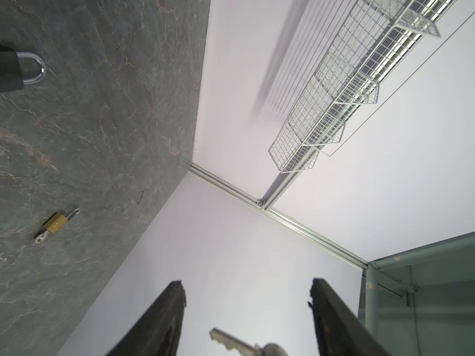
### Is a right pan the correct fix for the gold lock being off-centre?
No

### If this photo were turned upside down, which would then appear higher in it: the padlock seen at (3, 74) or the gold lock?
The gold lock

### Would a depth camera at this viewpoint give the gold lock a lesser depth reading than the padlock?
No

### If the gold lock and the padlock swapped places, would the gold lock end up closer to the camera than it is now?
Yes

